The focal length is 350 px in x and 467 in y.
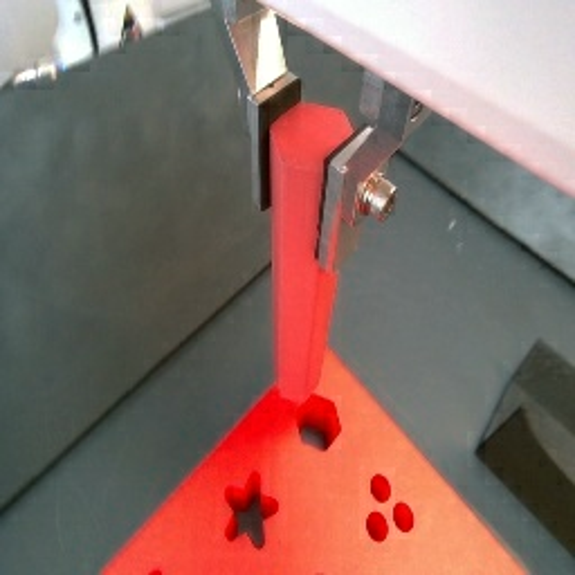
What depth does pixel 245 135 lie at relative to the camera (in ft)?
1.241

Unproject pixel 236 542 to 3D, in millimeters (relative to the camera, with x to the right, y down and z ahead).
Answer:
(-29, 125, 231)

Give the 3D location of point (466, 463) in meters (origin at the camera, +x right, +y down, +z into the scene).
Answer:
(0.166, 0.117, 0.312)

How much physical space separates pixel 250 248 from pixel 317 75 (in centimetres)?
20.8

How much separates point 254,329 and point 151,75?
0.207 metres

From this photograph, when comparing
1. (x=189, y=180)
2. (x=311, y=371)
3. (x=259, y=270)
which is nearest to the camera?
(x=311, y=371)

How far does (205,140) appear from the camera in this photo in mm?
352

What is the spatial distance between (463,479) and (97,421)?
0.325m

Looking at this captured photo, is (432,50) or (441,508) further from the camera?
(441,508)

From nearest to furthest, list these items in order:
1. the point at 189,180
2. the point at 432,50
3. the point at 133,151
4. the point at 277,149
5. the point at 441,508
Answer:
the point at 432,50, the point at 277,149, the point at 441,508, the point at 133,151, the point at 189,180

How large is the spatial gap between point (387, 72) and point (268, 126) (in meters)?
0.063

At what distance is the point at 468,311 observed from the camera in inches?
15.48

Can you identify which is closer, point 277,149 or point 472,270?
point 277,149

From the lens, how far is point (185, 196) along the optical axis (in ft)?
1.127

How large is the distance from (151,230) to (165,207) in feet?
0.068

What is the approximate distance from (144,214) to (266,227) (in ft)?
0.431

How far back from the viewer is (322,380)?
0.952ft

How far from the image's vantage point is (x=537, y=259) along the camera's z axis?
43.7 centimetres

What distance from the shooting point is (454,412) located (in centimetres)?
33.5

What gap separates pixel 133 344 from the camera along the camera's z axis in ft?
1.058

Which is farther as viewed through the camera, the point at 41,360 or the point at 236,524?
the point at 41,360

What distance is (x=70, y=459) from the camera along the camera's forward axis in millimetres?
298

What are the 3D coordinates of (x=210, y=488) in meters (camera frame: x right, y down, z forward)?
(-0.050, 0.105, 0.246)
